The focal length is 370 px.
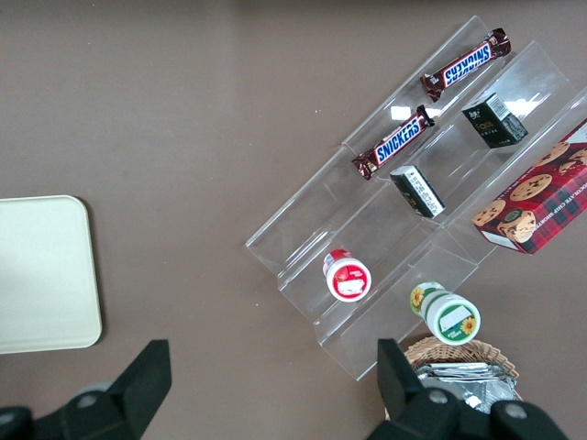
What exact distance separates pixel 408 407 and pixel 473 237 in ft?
1.585

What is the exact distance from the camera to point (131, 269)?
0.613 meters

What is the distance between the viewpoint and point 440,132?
0.571m

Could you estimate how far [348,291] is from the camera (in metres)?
0.404

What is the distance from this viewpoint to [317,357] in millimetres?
642

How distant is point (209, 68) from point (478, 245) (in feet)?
1.604

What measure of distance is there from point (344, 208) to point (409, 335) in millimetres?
230

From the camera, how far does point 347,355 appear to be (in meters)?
0.533

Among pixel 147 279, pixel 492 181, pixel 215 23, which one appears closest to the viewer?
pixel 492 181

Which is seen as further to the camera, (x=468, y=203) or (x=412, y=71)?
(x=412, y=71)

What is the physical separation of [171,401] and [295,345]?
0.785 ft

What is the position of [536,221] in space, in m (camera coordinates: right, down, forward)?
(0.245, 0.004, 0.379)

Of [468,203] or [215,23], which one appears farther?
[215,23]

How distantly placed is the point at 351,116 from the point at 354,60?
0.087m

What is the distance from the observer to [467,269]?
49.3cm

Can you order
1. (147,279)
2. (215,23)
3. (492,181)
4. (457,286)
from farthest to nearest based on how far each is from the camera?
1. (147,279)
2. (215,23)
3. (457,286)
4. (492,181)

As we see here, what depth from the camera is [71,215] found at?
0.593 meters

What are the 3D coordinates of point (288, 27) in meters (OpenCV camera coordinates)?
(-0.017, -0.298, 0.575)

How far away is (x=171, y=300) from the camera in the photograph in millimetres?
622

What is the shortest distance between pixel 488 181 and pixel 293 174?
0.286 metres

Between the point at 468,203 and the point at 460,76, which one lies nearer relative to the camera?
the point at 468,203

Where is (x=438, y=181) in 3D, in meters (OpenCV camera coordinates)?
(0.231, -0.059, 0.603)

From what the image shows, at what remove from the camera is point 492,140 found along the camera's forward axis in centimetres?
49.9
